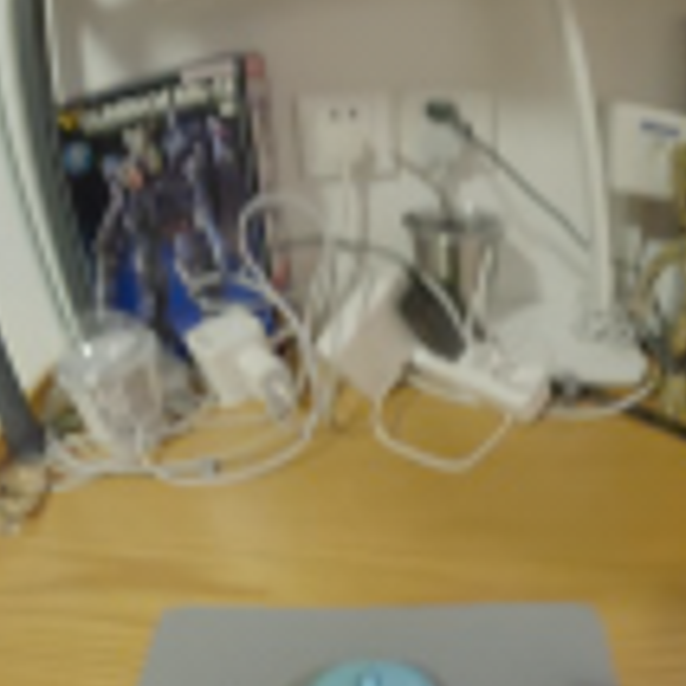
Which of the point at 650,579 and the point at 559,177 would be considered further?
the point at 559,177

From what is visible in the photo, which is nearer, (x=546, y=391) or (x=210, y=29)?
(x=546, y=391)

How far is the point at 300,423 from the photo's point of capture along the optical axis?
1.524 feet

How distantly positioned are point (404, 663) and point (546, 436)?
0.738 ft

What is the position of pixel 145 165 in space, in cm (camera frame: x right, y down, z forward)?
(-17.5, -17.0, 47.5)

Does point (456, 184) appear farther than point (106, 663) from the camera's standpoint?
Yes

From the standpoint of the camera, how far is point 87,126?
457mm

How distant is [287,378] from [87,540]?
0.208 meters

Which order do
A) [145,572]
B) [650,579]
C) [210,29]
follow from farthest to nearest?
[210,29]
[145,572]
[650,579]

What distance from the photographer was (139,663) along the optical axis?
0.905 feet

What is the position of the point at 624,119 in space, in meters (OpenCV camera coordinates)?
(0.244, -0.221, 0.441)

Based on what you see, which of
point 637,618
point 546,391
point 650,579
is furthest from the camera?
point 546,391

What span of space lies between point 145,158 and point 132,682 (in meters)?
0.418

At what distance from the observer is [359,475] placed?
0.401 meters

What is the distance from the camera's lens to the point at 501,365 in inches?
17.21

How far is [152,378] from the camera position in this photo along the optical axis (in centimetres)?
46.4

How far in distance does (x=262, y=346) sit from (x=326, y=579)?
22.8 cm

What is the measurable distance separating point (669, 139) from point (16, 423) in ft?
2.094

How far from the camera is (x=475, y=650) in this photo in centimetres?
26.2

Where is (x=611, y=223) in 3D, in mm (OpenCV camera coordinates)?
(267, -137, 527)

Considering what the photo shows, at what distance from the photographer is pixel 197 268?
20.48 inches

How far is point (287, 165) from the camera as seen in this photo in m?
0.546

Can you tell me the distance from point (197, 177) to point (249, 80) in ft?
0.322
